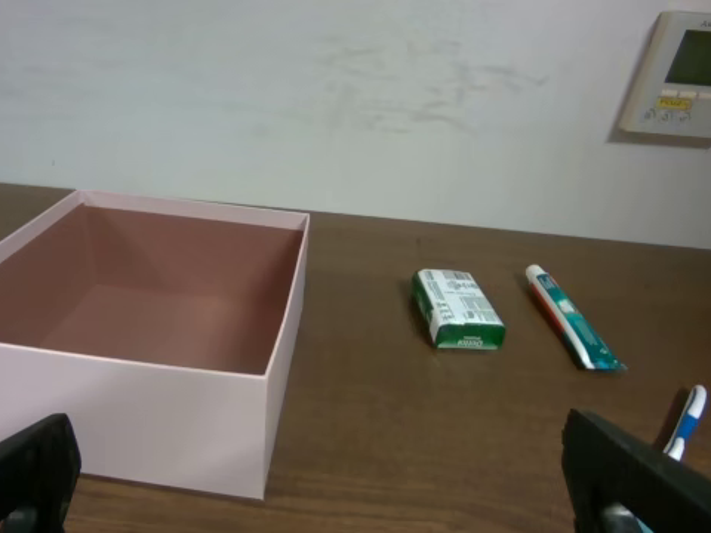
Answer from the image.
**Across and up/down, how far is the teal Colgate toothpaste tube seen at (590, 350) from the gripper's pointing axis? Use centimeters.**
It's 23.0 centimeters to the right and 15.6 centimeters down.

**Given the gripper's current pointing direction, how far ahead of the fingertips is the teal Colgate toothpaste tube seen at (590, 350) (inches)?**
Looks like 10.2 inches.

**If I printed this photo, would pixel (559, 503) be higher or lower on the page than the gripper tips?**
In the photo, pixel (559, 503) appears lower than the gripper tips.

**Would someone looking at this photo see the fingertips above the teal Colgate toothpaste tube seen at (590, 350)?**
No.

